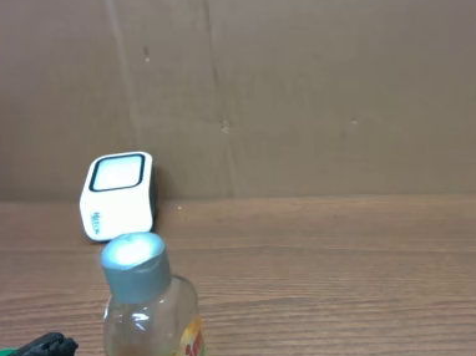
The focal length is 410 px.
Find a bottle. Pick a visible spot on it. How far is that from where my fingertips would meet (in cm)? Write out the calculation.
Where the fingertips would meet: at (284, 355), depth ~ 9.5 cm
Bottle: at (155, 345), depth ~ 20.2 cm
Forward = object depth - fingertip depth = 20.2 - 9.5 = 10.7 cm
Right of the fingertips ~ -6.5 cm
Down from the fingertips ~ 3.5 cm
Straight-line distance = sqrt(forward**2 + right**2 + down**2) = sqrt(10.7**2 + (-6.5)**2 + 3.5**2) = 13.0 cm
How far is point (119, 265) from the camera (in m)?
0.190
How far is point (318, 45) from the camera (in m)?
0.547
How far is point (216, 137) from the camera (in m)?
0.623
